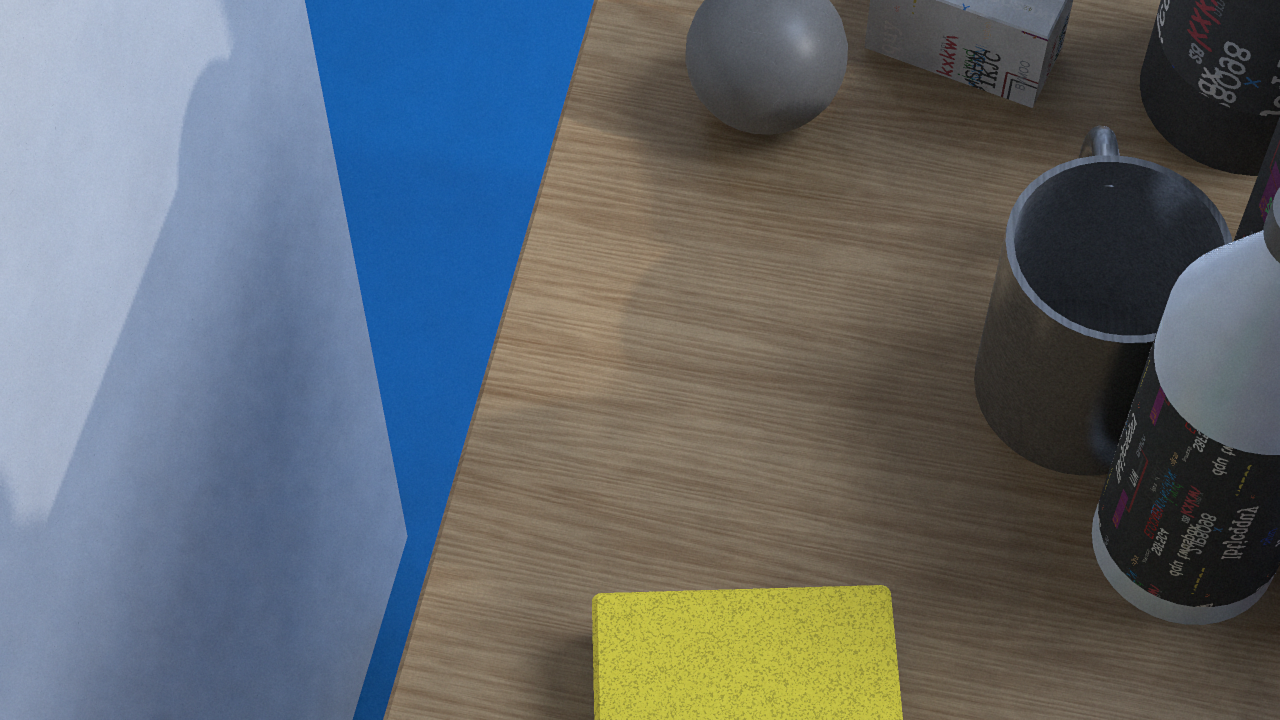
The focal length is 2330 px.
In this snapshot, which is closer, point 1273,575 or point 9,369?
point 1273,575

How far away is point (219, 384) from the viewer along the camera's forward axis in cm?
124.8

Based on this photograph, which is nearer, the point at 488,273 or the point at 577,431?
the point at 577,431

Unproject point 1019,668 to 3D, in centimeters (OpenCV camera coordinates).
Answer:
(13.8, 11.2, 84.9)

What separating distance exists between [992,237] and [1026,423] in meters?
0.104

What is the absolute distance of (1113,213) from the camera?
0.878m

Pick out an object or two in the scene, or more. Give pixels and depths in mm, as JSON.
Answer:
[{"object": "ball", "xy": [766, 61], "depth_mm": 926}]

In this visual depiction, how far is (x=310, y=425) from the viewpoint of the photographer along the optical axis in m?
1.456

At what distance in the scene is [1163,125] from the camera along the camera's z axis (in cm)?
97.2

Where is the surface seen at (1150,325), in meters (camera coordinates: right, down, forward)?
(0.201, -0.014, 0.919)

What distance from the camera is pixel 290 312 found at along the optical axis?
1.363 m

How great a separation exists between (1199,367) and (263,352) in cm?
70.2

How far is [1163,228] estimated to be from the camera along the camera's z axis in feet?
2.860

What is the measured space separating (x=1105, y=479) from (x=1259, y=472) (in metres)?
0.133

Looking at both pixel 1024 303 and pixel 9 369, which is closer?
pixel 1024 303

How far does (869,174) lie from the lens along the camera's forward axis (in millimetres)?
967

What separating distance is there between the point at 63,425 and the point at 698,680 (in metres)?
0.358

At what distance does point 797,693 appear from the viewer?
31.83 inches
